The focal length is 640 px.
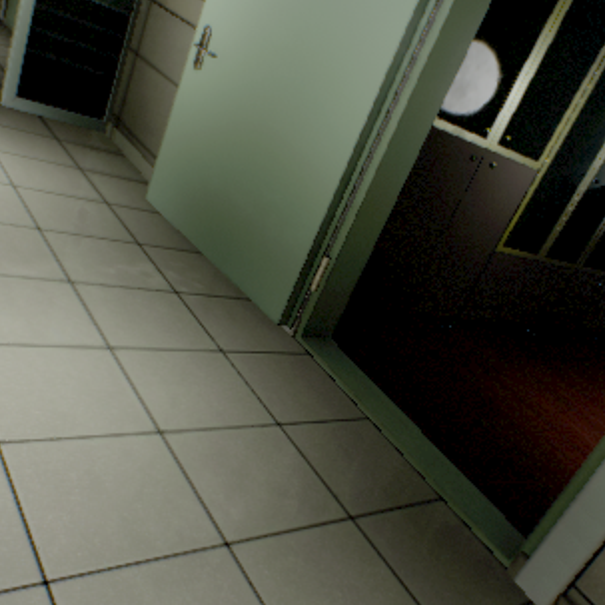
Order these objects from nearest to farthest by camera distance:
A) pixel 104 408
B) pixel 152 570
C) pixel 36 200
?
pixel 152 570
pixel 104 408
pixel 36 200

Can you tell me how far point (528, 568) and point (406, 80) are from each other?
200cm

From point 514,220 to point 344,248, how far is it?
60.5 inches

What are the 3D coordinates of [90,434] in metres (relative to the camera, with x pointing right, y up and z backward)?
(-0.65, -0.42, -2.01)

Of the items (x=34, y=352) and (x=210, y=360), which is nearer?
(x=34, y=352)

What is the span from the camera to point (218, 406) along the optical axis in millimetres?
2415

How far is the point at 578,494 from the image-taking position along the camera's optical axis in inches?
78.7

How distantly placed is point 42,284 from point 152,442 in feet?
3.30

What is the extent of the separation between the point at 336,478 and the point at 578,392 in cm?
263

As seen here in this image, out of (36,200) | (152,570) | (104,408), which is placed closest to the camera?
(152,570)

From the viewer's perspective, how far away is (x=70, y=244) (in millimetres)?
3160

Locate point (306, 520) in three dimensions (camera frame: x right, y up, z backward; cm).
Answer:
(2, -72, -202)

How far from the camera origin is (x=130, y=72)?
192 inches

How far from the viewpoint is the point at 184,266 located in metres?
3.47

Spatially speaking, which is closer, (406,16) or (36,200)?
(406,16)

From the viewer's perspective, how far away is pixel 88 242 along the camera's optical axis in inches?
128

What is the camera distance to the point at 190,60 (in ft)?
12.3

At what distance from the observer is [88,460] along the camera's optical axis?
6.24ft

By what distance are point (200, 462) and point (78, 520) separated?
476mm

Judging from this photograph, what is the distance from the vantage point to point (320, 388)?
9.36 feet

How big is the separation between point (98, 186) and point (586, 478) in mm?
3210

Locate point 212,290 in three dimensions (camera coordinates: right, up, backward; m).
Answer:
(-0.45, 0.04, -3.34)
